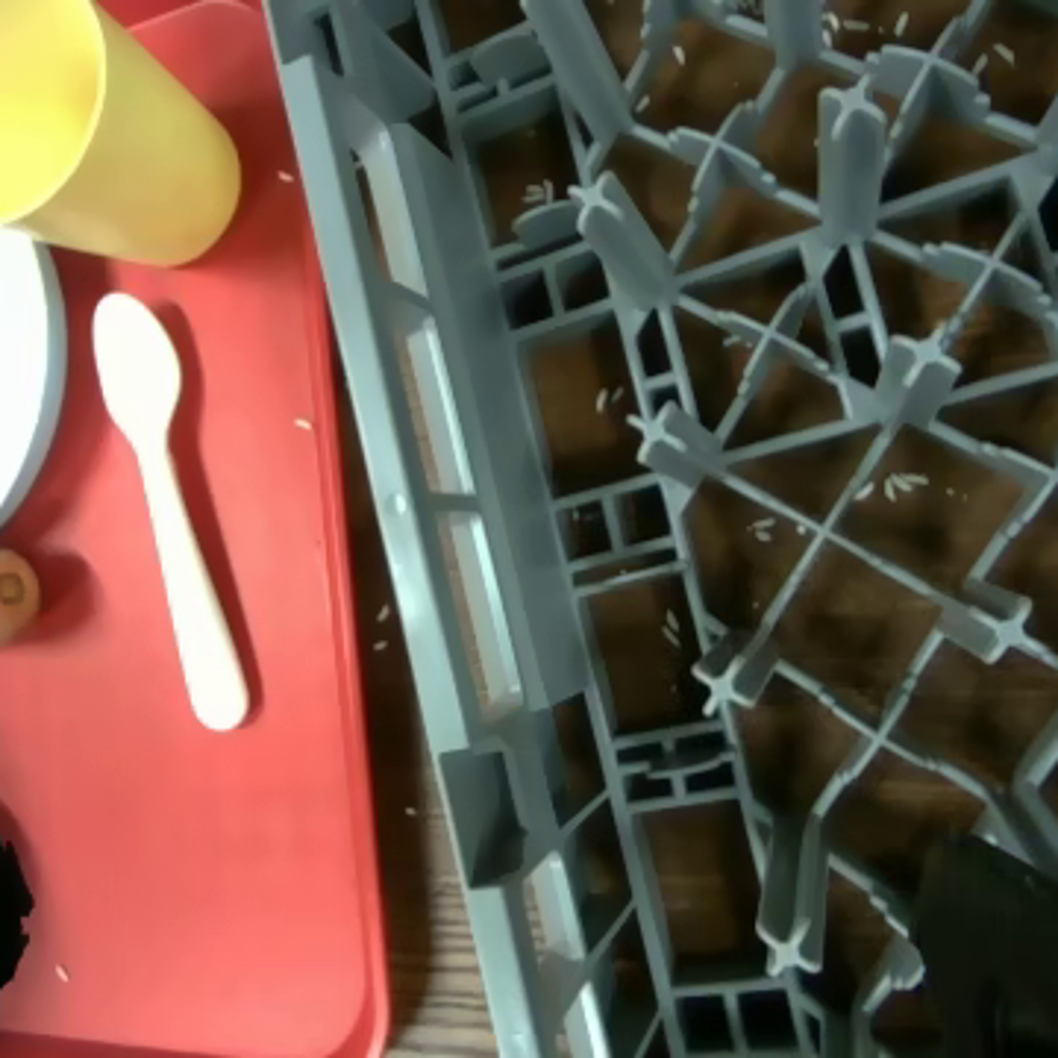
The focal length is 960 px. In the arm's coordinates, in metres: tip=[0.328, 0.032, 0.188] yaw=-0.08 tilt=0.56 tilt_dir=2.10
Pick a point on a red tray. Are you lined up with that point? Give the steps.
Red tray: pixel (189, 833)
Spot straight below the gripper: (695, 663)
Offset right in the image ≈ -0.177 m
Offset up in the image ≈ -0.068 m
Image right, in the arm's axes = (cos(yaw), sin(yaw)) = (cos(-0.08), sin(-0.08)) = (0.997, -0.080)
Image up, in the arm's axes = (-sin(yaw), cos(yaw)) = (0.080, 0.997)
Move = offset right × image right + offset up × image up = -0.177 × (0.997, -0.080) + (-0.068) × (0.080, 0.997) = (-0.182, -0.054) m
New position = tip + move = (0.328, 0.032) + (-0.182, -0.054) = (0.146, -0.022) m
Distance to move = √((-0.182)² + (-0.054)²) = 0.190 m
Lined up (within 0.02 m)? 0.190 ≥ 0.02, so no
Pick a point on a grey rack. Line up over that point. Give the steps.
Grey rack: pixel (468, 289)
Spot straight below the gripper: (695, 663)
Offset right in the image ≈ -0.058 m
Offset up in the image ≈ 0.106 m
Image right, in the arm's axes = (cos(yaw), sin(yaw)) = (cos(-0.08), sin(-0.08)) = (0.997, -0.080)
Image up, in the arm's axes = (-sin(yaw), cos(yaw)) = (0.080, 0.997)
Move = offset right × image right + offset up × image up = -0.058 × (0.997, -0.080) + 0.106 × (0.080, 0.997) = (-0.049, 0.110) m
New position = tip + move = (0.328, 0.032) + (-0.049, 0.110) = (0.279, 0.142) m
Distance to move = √((-0.049)² + 0.110²) = 0.120 m
Lined up before the move (within 0.02 m)? 0.120 ≥ 0.02, so no
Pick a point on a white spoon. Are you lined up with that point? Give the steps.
White spoon: pixel (136, 357)
Spot straight below the gripper: (695, 663)
Offset right in the image ≈ -0.195 m
Offset up in the image ≈ 0.102 m
Image right, in the arm's axes = (cos(yaw), sin(yaw)) = (cos(-0.08), sin(-0.08)) = (0.997, -0.080)
Image up, in the arm's axes = (-sin(yaw), cos(yaw)) = (0.080, 0.997)
Move = offset right × image right + offset up × image up = -0.195 × (0.997, -0.080) + 0.102 × (0.080, 0.997) = (-0.186, 0.117) m
New position = tip + move = (0.328, 0.032) + (-0.186, 0.117) = (0.142, 0.149) m
Distance to move = √((-0.186)² + 0.117²) = 0.220 m
Lined up (within 0.02 m)? 0.220 ≥ 0.02, so no
